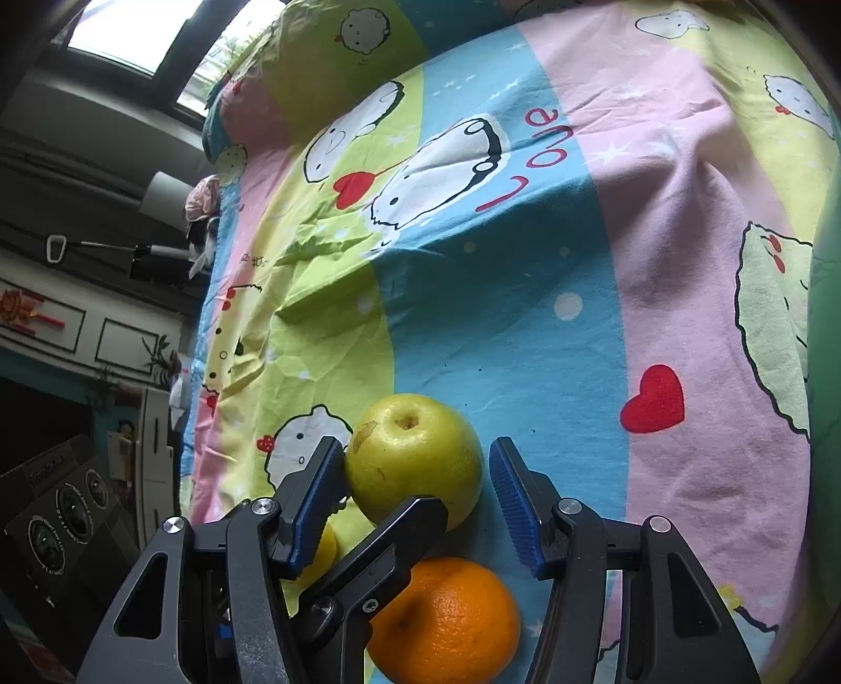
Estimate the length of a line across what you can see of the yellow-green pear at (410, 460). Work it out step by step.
Actual size ≈ 4.9 cm
Edge pixels: (346, 455), (483, 466)
Size in pixels = √((483 − 346)² + (466 − 455)²) = 137 px
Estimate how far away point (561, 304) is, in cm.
12.6
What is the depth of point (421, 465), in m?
0.101
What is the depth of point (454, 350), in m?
0.157
